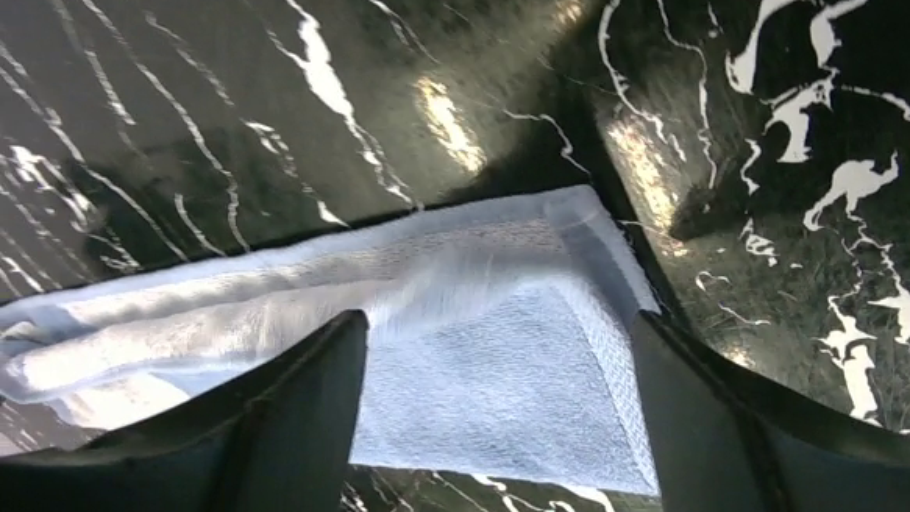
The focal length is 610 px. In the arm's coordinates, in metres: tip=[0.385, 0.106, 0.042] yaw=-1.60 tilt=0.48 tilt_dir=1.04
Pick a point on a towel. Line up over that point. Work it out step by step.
Towel: pixel (501, 305)
Spot straight below the gripper: (535, 267)
Offset right in the image ≈ -0.011 m
Offset up in the image ≈ -0.019 m
Image right, in the arm's axes = (cos(yaw), sin(yaw)) = (cos(-1.60), sin(-1.60)) = (-0.029, -1.000)
Image up, in the arm's axes = (-sin(yaw), cos(yaw)) = (1.000, -0.029)
Move = offset right × image right + offset up × image up = -0.011 × (-0.029, -1.000) + (-0.019) × (1.000, -0.029) = (-0.019, 0.012) m
Target = tip + move = (0.385, 0.106) + (-0.019, 0.012) = (0.366, 0.118) m
Distance to move = √((-0.019)² + 0.012²) = 0.022 m
Lined up before the move (within 0.02 m)? 0.022 ≥ 0.02, so no
